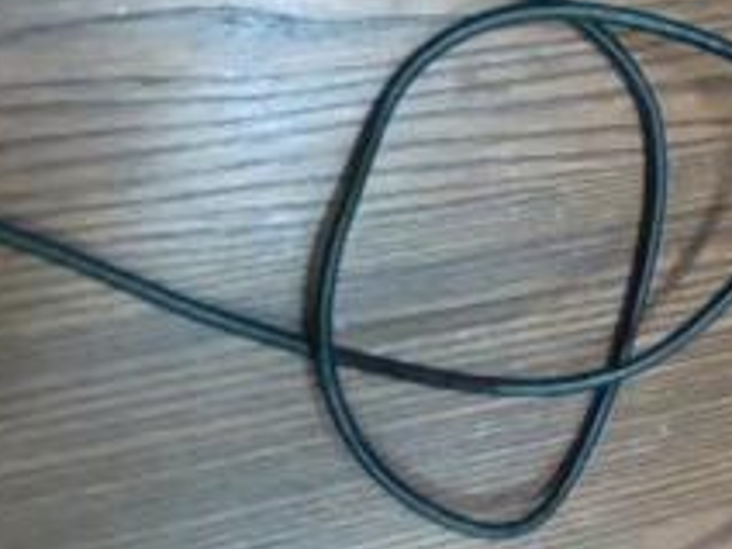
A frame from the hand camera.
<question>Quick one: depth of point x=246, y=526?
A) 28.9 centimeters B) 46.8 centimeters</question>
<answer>A</answer>
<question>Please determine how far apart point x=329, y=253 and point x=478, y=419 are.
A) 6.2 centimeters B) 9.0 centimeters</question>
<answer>A</answer>
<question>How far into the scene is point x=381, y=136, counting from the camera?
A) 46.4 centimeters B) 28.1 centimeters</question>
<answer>B</answer>
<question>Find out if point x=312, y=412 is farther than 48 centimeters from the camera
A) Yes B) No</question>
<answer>B</answer>
